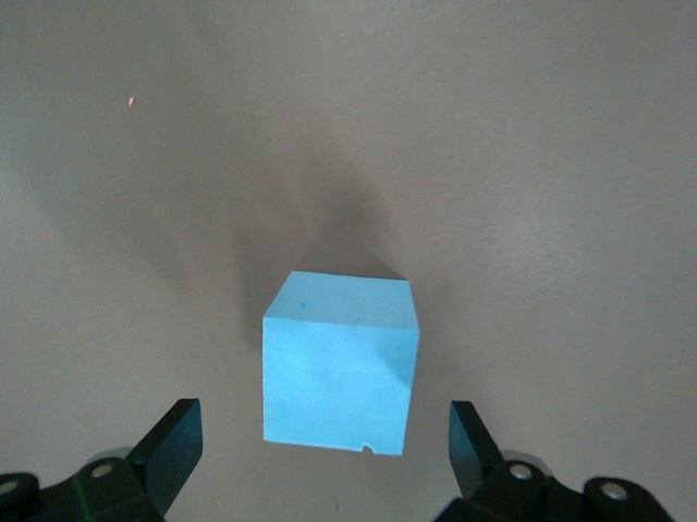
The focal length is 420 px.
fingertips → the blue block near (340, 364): 24 mm
